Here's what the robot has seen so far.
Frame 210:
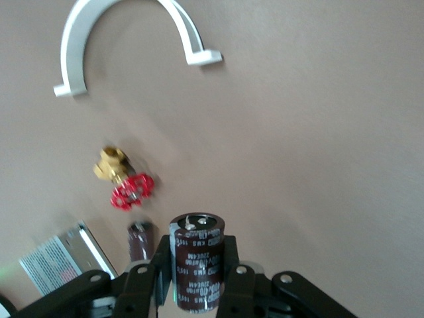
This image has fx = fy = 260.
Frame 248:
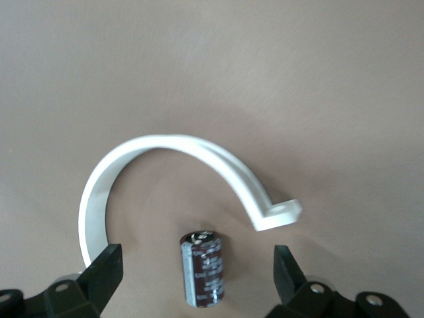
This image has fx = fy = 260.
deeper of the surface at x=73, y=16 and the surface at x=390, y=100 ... surface at x=73, y=16
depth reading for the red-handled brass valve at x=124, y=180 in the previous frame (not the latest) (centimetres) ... 27.1
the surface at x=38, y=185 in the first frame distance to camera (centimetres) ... 38.1
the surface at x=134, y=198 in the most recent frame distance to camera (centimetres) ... 22.2
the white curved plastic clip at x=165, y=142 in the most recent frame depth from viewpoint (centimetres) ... 18.2
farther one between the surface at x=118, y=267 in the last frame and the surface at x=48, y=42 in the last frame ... surface at x=48, y=42 in the last frame
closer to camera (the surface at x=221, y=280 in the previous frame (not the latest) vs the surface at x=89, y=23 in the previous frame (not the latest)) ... surface at x=221, y=280 in the previous frame (not the latest)
